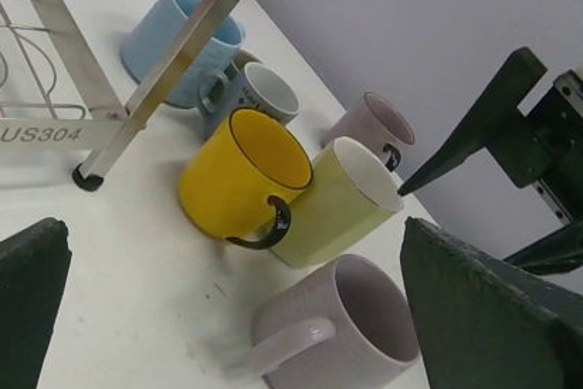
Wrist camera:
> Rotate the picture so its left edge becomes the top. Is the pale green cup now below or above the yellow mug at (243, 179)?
below
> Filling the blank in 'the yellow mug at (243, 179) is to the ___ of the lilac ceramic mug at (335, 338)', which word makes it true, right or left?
left
